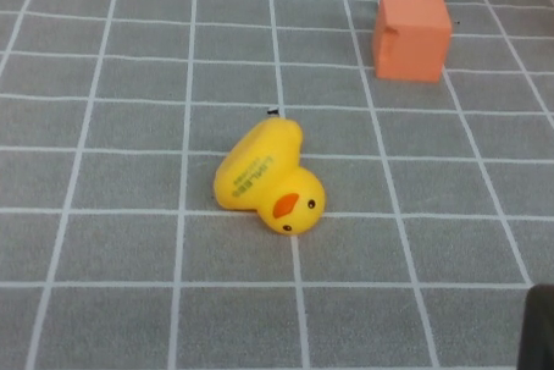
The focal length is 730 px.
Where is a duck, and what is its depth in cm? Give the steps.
Position in the image: (261, 177)
Edge pixels: (230, 151), (324, 194)
Apparent size = sqrt((324 - 230)^2 + (194 - 151)^2) = 103 px
Real size: about 4.5 cm
Depth = focal length * real size / apparent size = 730 * 4.5 / 103 = 31.9 cm
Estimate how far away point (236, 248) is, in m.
0.32
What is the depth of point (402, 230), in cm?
33.1
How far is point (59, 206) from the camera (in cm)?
32.5
